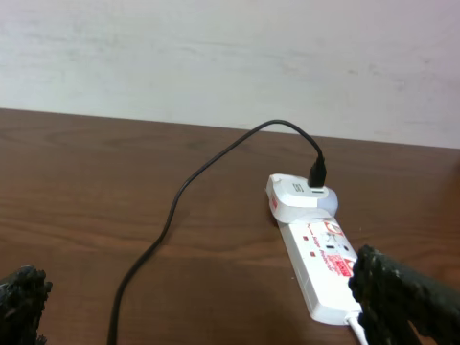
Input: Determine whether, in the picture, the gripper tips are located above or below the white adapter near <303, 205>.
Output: The gripper tips appear below the white adapter near <303, 205> in the picture.
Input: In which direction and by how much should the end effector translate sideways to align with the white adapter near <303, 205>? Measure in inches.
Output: I'd say 4.9 inches to the right.
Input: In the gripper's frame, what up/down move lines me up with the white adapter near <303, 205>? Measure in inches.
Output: Move the gripper 4.0 inches down.
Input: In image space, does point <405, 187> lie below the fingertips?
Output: No.
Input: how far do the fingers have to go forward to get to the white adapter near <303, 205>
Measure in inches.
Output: Roughly 8.5 inches.
